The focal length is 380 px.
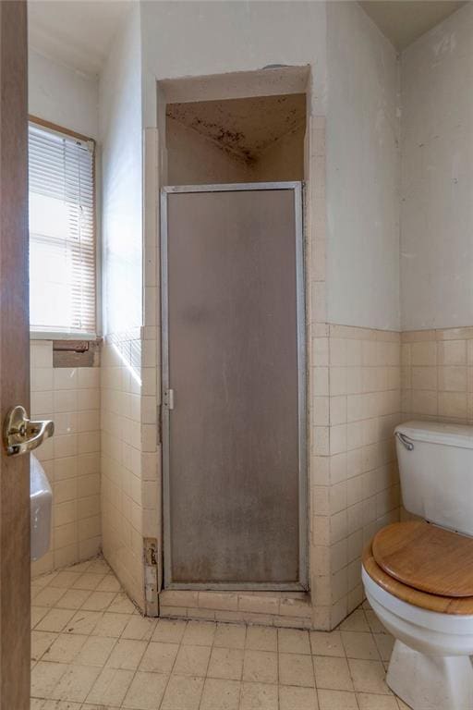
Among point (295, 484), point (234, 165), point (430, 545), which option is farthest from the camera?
point (234, 165)

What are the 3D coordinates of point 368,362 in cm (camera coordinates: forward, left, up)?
(166, -58, -3)

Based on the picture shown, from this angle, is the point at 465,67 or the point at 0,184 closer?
the point at 0,184

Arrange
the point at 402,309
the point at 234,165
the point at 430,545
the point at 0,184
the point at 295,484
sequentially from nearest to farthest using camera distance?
the point at 0,184 < the point at 430,545 < the point at 295,484 < the point at 402,309 < the point at 234,165

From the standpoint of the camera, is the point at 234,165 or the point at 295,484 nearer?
the point at 295,484

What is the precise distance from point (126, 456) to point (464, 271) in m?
1.71

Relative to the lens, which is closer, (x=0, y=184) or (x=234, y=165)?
(x=0, y=184)

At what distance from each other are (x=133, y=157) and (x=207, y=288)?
0.66 meters

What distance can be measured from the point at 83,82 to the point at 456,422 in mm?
2461

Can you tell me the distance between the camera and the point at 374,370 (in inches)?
66.7

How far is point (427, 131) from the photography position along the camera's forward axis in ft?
5.72

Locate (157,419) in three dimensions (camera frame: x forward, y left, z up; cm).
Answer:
(156, 33, -27)

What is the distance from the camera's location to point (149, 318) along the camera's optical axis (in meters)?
1.56

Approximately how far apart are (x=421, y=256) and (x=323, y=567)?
1435mm

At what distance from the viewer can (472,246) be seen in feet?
5.31

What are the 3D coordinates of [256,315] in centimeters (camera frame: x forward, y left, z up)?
(157, -8, 16)

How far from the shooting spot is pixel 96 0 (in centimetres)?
156

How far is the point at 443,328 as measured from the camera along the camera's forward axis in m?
1.71

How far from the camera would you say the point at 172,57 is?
1.53m

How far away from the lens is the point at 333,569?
150 centimetres

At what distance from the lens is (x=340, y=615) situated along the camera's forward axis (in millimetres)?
1524

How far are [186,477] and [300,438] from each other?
51 cm

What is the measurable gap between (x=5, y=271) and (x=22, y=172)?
0.19 m
